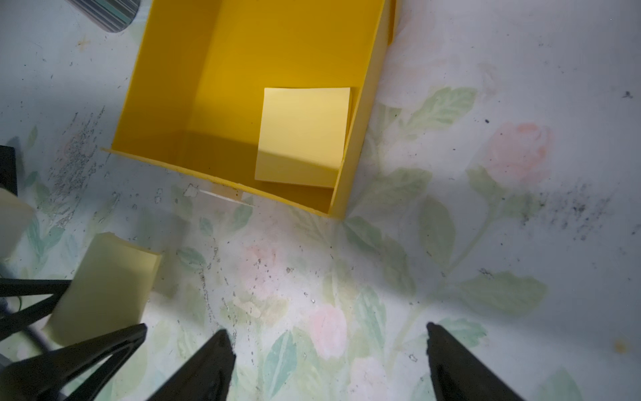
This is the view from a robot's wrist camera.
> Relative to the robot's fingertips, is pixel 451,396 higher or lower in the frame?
Lower.
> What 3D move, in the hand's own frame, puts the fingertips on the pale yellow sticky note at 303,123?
Left 2.3 cm, up 6.2 cm, forward 13.9 cm.
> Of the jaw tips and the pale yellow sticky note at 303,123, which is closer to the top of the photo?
The pale yellow sticky note at 303,123.
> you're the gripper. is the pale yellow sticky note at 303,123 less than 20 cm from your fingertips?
Yes.
